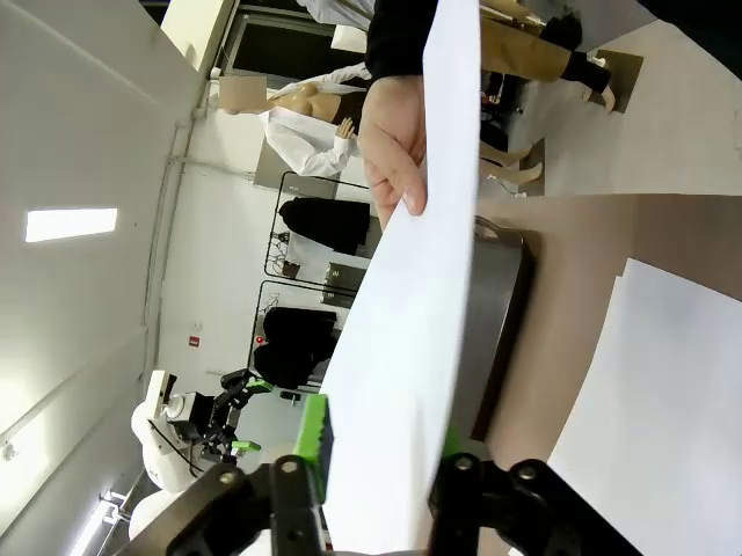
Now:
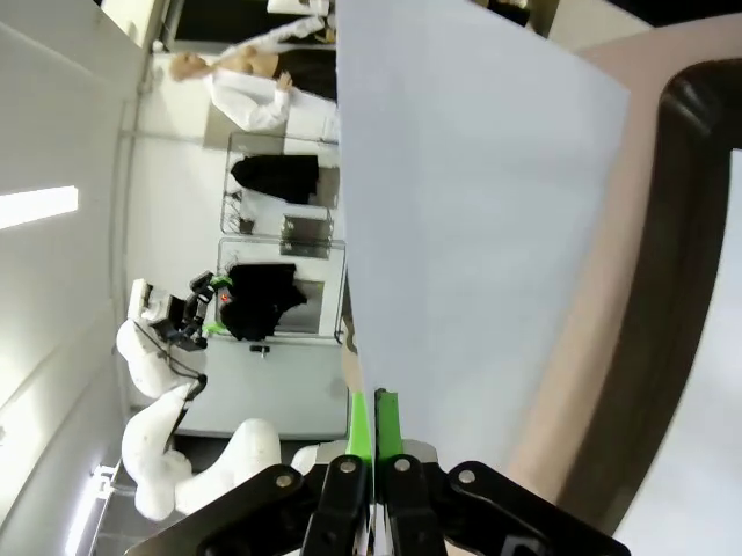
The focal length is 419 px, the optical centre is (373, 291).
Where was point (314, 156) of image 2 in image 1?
[367, 205]
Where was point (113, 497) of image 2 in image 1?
[119, 524]
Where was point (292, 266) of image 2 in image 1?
[333, 316]
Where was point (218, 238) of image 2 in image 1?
[261, 279]
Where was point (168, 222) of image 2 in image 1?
[210, 256]
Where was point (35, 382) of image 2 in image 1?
[49, 405]
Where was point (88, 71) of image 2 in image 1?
[141, 90]
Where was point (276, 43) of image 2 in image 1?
[339, 83]
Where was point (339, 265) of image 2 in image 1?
hidden
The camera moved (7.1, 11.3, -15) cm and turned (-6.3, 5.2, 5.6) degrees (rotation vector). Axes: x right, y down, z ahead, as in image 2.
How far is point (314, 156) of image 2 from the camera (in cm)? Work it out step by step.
In image 1: (367, 205)
Lens distortion: small
With the camera's turn undone = (367, 205) rotated by (6.3, -5.2, -5.6) degrees = (317, 158)
Parallax in x = 317 - 314 = 3 px, too small to triangulate
Depth ≈ 413.8 cm
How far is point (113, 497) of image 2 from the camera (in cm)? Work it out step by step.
In image 1: (119, 524)
Lens distortion: too large to triangulate
Depth ≈ 320.7 cm
